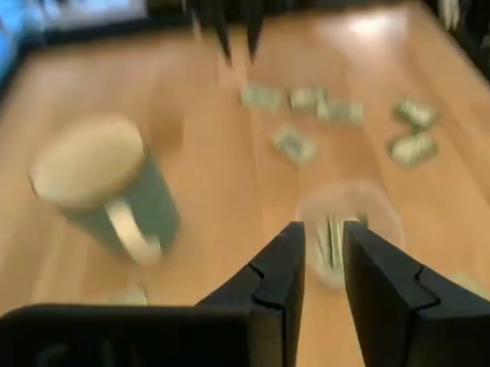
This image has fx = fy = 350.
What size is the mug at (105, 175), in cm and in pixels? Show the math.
Actual span ≈ 13.6 cm
Opposite edges: (55, 138), (176, 227)
Apparent span = √((176 - 55)² + (227 - 138)²) = 150 px
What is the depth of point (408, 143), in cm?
41.8
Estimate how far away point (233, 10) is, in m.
0.615
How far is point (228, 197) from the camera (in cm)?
39.4
